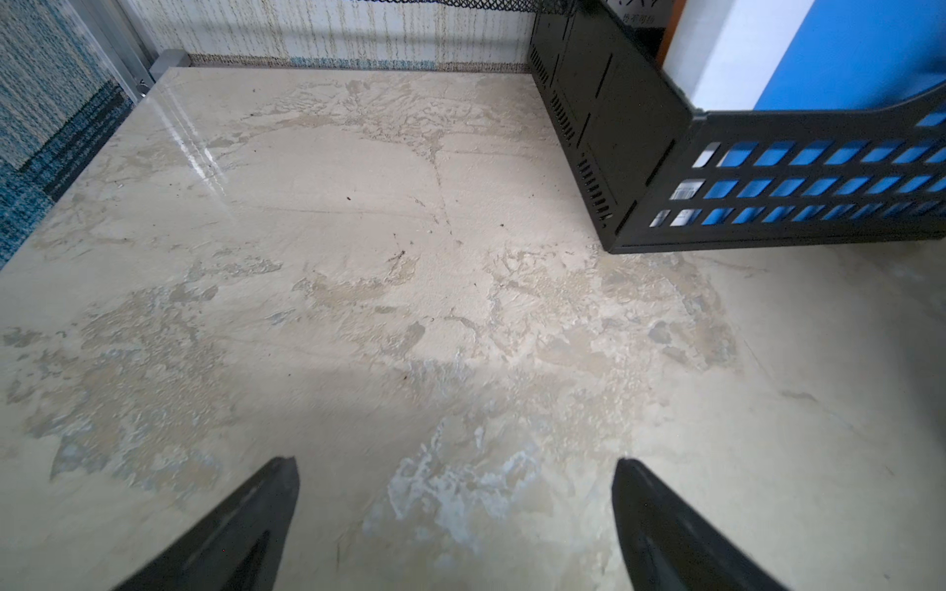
How do I reposition the tool tip sideways and up or down so it's aimed at the black perforated file holder at (691,179)?
Answer:
right by 12.6 cm and up by 5.6 cm
What's the distance to the black perforated file holder at (691,179) from the camera position?
Answer:
17.7 cm
